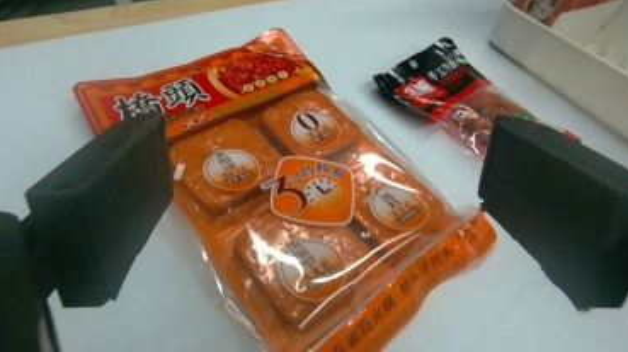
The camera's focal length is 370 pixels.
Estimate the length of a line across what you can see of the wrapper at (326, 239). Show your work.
Physical size ≈ 18.1 cm
Opposite edges: (197, 121), (409, 315)
Size in pixels = √((409 − 197)² + (315 − 121)²) = 287 px
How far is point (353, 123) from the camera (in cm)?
27.8
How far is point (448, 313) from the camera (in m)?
0.21
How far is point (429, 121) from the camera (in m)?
0.32
